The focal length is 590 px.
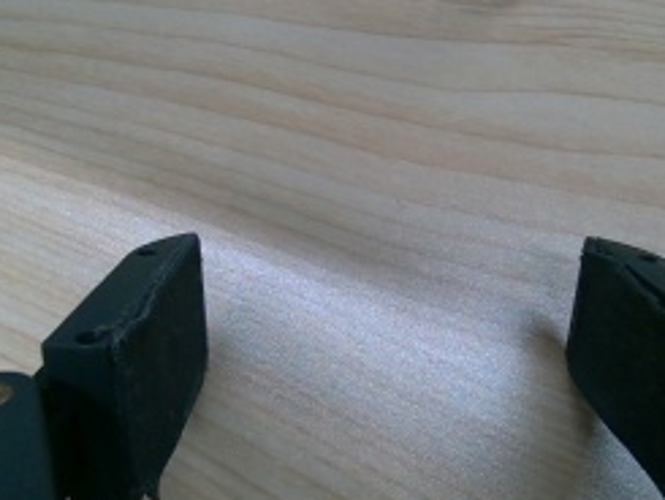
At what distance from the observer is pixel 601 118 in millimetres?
133

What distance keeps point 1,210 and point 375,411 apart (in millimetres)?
86

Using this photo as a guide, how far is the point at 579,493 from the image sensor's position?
0.094m

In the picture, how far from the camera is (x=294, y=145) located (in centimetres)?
12.9

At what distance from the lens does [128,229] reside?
11.9 cm

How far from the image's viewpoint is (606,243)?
8.8cm

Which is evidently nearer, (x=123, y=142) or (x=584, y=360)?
(x=584, y=360)

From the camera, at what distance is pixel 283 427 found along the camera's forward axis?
10.0 centimetres

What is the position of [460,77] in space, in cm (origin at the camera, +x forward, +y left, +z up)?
(13.9, -3.0, 4.1)

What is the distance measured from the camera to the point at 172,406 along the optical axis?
0.078 m

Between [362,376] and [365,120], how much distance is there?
0.192 feet

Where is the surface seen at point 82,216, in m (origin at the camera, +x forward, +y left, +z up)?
(0.121, 0.051, 0.007)

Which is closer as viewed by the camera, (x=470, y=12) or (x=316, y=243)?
(x=316, y=243)

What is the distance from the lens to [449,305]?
110 millimetres

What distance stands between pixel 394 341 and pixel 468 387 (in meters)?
0.015

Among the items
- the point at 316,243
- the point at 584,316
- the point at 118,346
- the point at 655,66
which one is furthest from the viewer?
the point at 655,66

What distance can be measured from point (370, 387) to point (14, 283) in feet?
0.232

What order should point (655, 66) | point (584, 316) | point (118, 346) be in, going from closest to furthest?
1. point (118, 346)
2. point (584, 316)
3. point (655, 66)

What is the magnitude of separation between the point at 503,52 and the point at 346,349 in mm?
84

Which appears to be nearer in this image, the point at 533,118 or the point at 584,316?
the point at 584,316

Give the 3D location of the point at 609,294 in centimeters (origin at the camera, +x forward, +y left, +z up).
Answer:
(8.1, -3.9, -0.6)

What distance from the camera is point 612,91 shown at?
5.38 inches

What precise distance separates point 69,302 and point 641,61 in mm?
139
